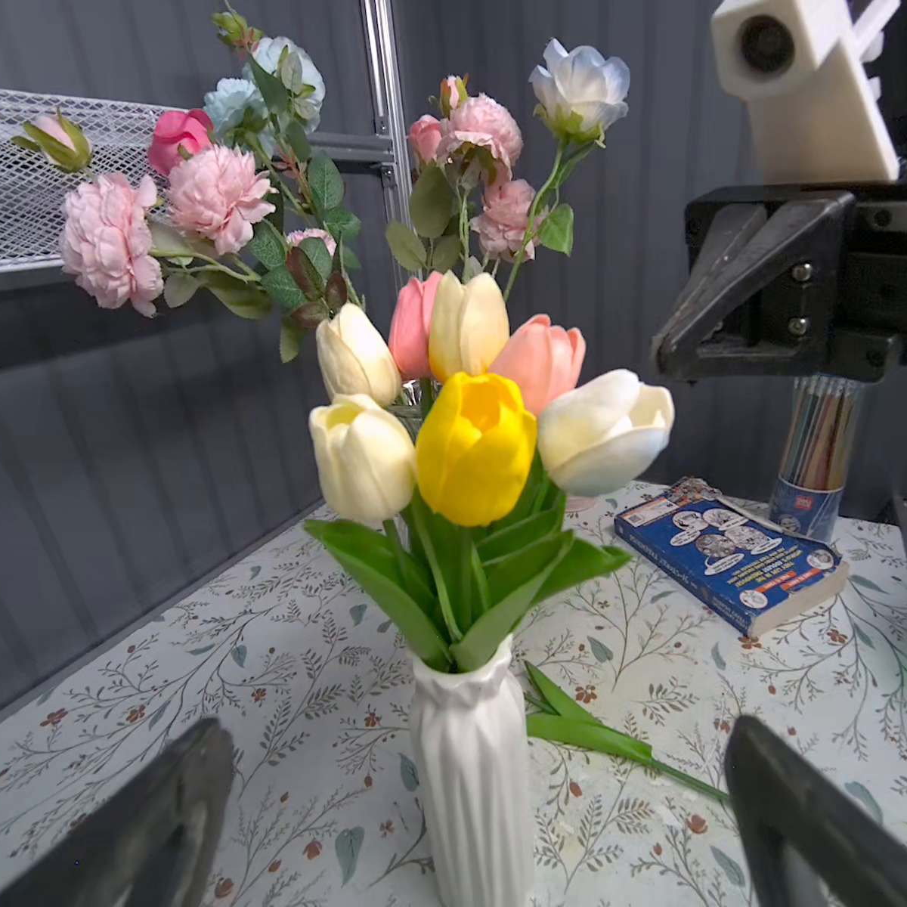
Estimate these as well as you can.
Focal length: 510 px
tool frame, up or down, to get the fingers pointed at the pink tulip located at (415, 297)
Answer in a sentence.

To aim directly at the pink tulip located at (415, 297), the end effector must shift, in its own frame, up.

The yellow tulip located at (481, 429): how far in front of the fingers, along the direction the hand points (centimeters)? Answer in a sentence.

The approach depth from the fingertips to the yellow tulip located at (481, 429) is about 6.1 centimeters.

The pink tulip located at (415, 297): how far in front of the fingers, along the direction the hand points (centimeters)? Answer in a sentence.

The approach depth from the fingertips to the pink tulip located at (415, 297) is about 17.3 centimeters.

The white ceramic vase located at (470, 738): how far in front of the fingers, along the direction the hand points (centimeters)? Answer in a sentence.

The approach depth from the fingertips to the white ceramic vase located at (470, 738) is about 9.2 centimeters.

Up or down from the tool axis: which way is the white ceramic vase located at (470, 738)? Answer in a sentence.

To aim directly at the white ceramic vase located at (470, 738), the end effector must shift, in its own frame, down.

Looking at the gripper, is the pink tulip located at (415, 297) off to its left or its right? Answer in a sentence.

The lateral correction needed for the pink tulip located at (415, 297) is to the left.

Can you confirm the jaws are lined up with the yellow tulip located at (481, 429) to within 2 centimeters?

No.

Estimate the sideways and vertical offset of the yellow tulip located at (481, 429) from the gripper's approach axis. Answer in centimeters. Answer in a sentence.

Aligning the claw with the yellow tulip located at (481, 429) in the gripper's frame takes 0.2 centimeters right and 3.2 centimeters up.

